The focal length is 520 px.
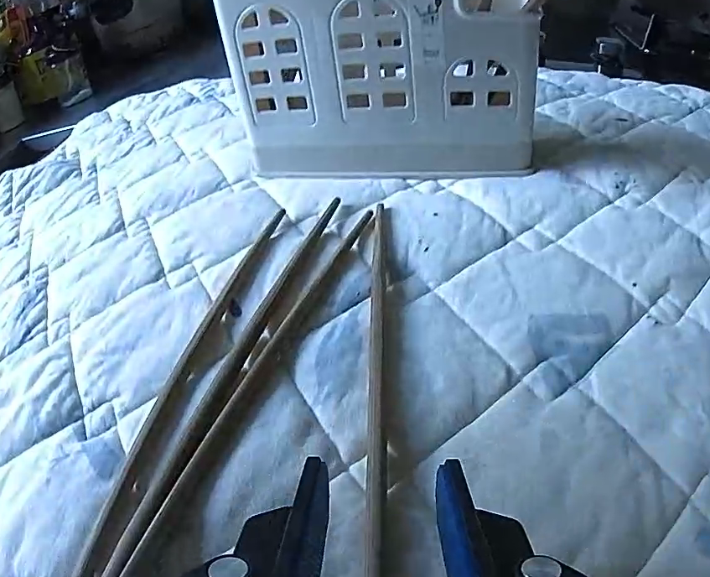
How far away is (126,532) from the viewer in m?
0.154

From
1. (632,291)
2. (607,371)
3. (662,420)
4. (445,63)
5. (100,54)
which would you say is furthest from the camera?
(100,54)

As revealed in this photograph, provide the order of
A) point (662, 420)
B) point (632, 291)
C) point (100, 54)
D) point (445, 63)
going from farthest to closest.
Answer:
point (100, 54)
point (445, 63)
point (632, 291)
point (662, 420)

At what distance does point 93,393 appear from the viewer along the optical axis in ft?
0.701

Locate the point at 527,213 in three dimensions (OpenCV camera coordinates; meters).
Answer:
(0.097, -0.044, 0.279)

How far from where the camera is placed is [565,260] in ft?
0.801

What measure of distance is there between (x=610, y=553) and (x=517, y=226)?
0.181 metres

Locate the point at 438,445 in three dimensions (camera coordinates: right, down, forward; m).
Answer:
(0.030, 0.055, 0.175)

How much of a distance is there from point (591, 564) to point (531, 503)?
2.9 centimetres

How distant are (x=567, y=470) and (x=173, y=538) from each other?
5.48 inches

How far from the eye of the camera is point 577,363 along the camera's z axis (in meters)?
0.195

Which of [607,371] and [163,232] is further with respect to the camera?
[163,232]

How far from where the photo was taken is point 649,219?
0.265m

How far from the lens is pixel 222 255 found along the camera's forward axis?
0.282m

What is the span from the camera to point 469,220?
0.279 m

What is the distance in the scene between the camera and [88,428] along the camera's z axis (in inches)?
7.81

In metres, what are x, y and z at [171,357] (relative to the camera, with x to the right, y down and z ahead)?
(-0.084, 0.030, 0.225)

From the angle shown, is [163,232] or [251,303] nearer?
[251,303]

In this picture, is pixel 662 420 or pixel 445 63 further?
pixel 445 63

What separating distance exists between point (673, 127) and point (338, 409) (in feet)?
1.218

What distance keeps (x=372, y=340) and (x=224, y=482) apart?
0.084 metres

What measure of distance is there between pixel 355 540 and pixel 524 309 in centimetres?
12.5

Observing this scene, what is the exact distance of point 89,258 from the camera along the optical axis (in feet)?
0.995
